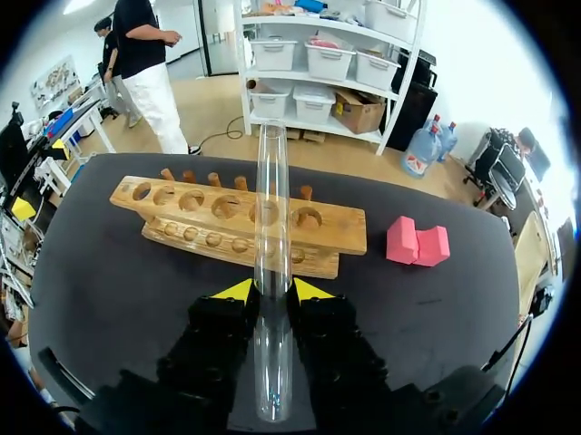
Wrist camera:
estimated depth of point 145,227 - 204 mm
viewer distance to the wooden rack @ 340,234 - 127 mm
closer: the test tube @ 269,195 or point 345,120 - The test tube @ 269,195
